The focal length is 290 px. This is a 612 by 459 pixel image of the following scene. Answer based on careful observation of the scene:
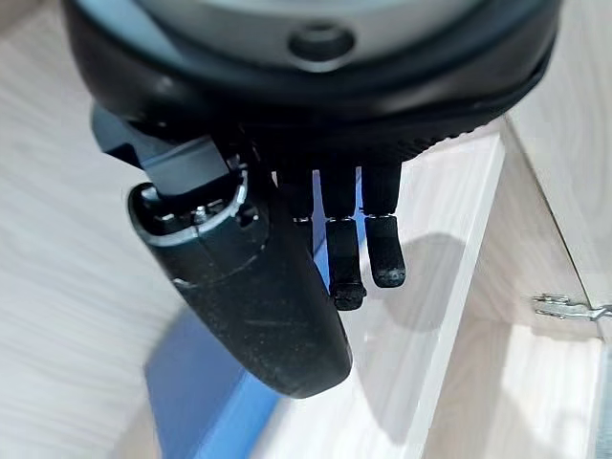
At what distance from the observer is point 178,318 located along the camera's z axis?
378mm

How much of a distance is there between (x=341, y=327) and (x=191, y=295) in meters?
0.046

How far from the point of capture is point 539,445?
13.53 inches

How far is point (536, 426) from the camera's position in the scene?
357 mm

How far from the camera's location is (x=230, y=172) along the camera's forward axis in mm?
52

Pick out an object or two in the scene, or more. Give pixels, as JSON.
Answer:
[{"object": "blue folder", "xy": [201, 402]}]

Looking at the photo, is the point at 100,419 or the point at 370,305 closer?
the point at 370,305

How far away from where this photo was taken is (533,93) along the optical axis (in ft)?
0.570

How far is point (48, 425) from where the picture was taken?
30.3cm

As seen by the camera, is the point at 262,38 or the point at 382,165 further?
the point at 382,165

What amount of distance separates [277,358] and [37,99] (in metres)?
0.359

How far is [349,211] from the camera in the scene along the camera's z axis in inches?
5.37

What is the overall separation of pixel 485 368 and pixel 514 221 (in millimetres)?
282

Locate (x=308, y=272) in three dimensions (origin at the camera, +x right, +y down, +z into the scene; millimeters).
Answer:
(1, 8, 70)

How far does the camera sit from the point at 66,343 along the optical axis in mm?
316

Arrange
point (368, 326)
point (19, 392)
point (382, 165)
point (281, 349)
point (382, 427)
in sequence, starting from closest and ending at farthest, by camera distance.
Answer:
1. point (281, 349)
2. point (382, 165)
3. point (382, 427)
4. point (368, 326)
5. point (19, 392)

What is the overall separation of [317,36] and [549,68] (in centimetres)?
19.5

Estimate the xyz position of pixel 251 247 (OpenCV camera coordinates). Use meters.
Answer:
(-0.010, 0.002, 0.057)
